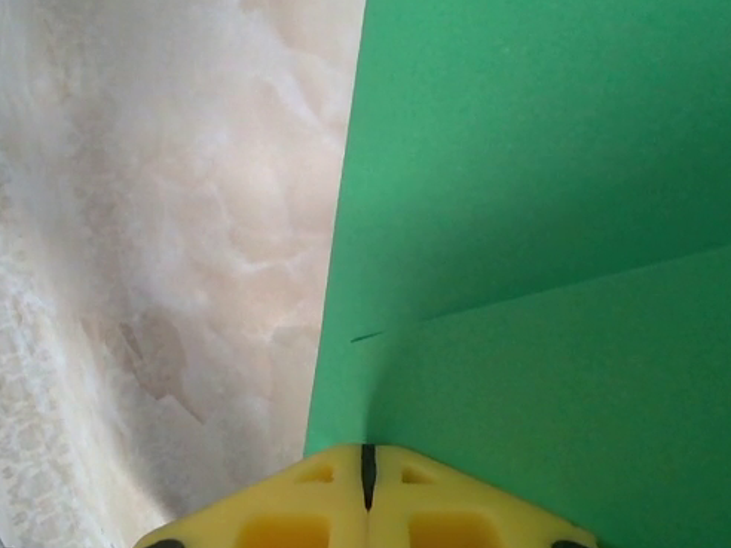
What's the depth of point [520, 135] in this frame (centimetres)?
Approximately 6.3 centimetres.
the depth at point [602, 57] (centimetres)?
Approximately 5.5 centimetres.
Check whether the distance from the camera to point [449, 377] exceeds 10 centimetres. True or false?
False.
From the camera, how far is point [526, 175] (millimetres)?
Approximately 64 millimetres.
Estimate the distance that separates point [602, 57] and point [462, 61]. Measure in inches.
Approximately 0.7 inches.
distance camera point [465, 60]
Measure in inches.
Approximately 2.6 inches.
